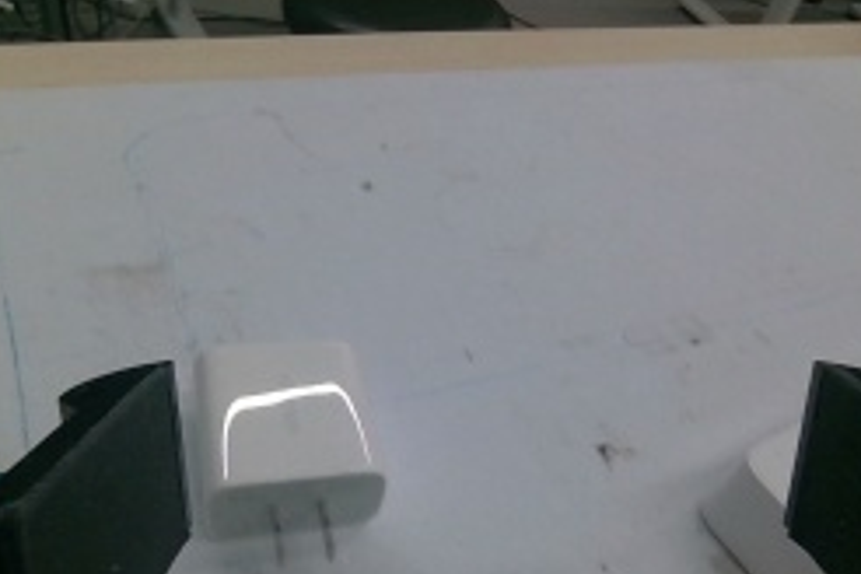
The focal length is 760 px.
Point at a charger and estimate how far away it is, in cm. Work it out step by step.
Position in the image: (292, 435)
Opposite edges: (277, 343), (295, 531)
Size in pixels = sqrt((295 - 277)^2 + (531 - 343)^2) = 189 px
Real size: about 5.4 cm
Depth = focal length * real size / size in pixels = 760 * 5.4 / 189 = 21.7 cm
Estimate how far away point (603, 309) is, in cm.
30.1
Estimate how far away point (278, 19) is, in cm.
174.5
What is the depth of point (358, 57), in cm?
40.1
